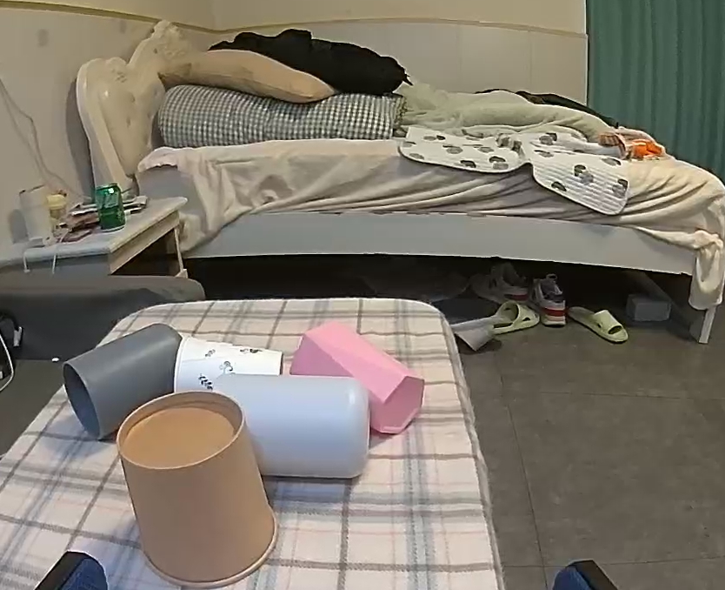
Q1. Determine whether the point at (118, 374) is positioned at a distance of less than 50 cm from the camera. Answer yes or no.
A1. yes

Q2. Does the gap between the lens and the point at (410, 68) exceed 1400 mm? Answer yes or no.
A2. yes

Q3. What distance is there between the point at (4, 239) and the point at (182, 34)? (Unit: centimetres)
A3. About 143.4 cm.

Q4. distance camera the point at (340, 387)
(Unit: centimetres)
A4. Close to 34.3 cm.

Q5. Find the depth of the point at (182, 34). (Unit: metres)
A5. I'd estimate 2.177 m.

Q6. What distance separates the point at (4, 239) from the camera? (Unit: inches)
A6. Somewhere near 47.6 in.

